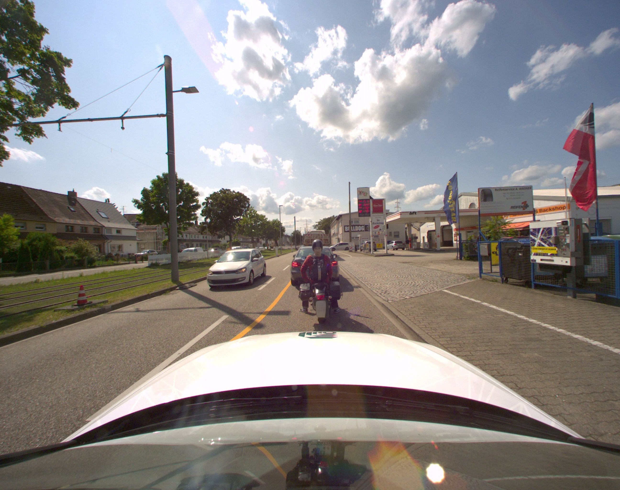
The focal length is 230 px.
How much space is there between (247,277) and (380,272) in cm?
629

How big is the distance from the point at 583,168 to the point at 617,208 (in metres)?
20.3

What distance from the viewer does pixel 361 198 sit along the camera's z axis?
83.5 ft

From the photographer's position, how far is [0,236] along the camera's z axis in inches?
839

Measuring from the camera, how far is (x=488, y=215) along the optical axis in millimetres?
8201

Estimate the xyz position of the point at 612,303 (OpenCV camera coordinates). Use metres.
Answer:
(6.08, 1.21, 4.72)

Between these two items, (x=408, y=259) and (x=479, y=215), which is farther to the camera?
(x=408, y=259)

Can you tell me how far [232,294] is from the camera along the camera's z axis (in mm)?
7377

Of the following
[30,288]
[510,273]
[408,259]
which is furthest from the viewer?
[408,259]

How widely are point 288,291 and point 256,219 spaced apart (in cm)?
5121

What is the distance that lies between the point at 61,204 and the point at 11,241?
636 inches

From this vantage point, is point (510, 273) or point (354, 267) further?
point (354, 267)

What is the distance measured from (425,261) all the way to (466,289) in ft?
32.4

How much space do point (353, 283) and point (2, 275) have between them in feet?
85.5

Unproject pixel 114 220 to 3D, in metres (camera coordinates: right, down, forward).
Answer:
(-34.92, -3.90, 40.57)

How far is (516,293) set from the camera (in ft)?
18.8

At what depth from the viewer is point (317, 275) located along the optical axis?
15.3 feet

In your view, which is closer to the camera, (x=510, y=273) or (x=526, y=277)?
(x=526, y=277)

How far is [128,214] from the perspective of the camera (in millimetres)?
51409

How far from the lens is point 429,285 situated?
744 centimetres

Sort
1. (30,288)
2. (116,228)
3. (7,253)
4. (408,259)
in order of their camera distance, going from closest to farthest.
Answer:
(30,288), (408,259), (7,253), (116,228)

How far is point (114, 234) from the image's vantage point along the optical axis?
3847 centimetres

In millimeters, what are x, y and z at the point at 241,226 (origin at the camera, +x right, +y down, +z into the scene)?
(-14387, -3426, 46060)
